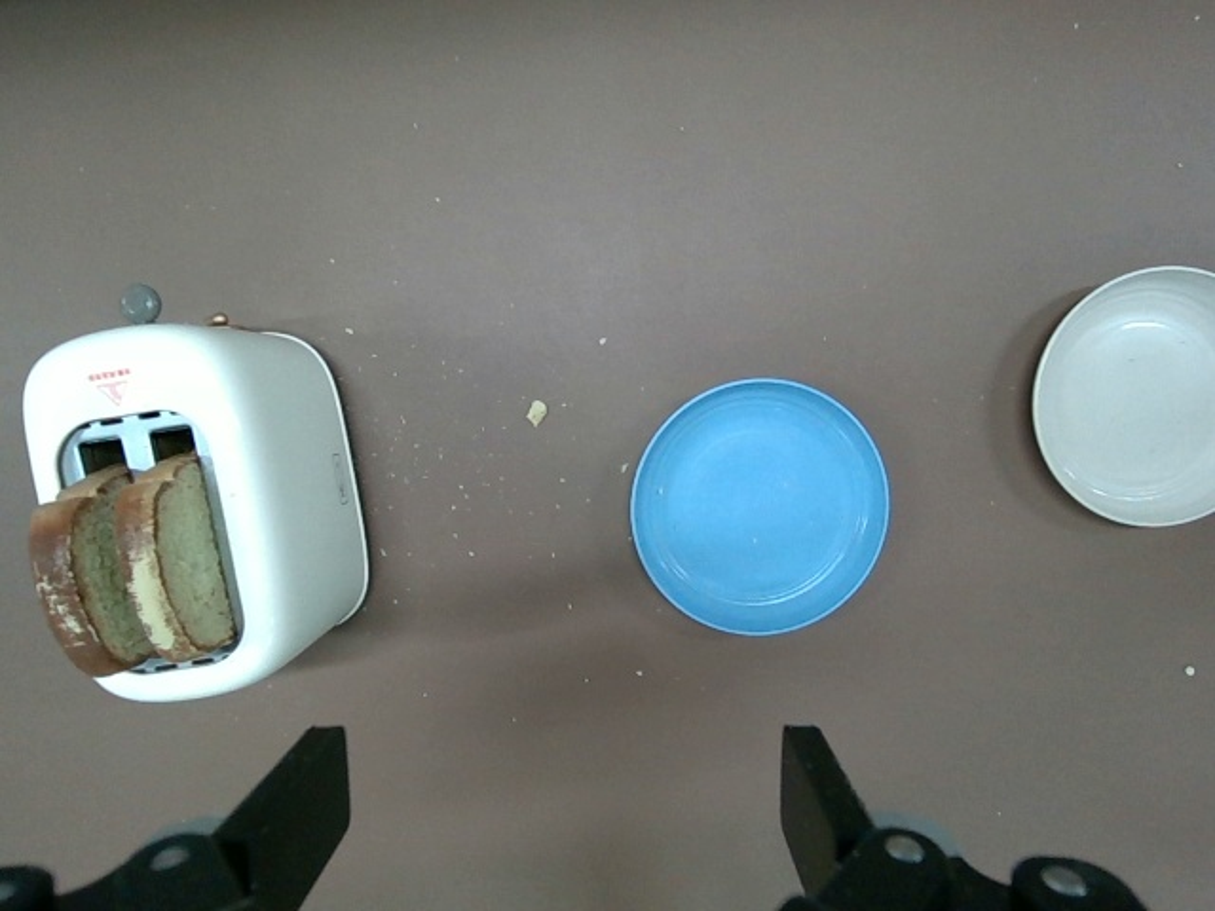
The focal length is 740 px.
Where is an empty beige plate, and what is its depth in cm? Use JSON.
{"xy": [1136, 395], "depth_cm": 57.0}
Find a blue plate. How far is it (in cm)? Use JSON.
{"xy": [760, 503], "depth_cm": 57.9}
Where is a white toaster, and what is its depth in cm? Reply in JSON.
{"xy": [285, 475], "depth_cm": 45.2}
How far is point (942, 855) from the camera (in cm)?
10.3
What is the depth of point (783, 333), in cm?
57.2
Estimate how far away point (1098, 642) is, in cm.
59.9
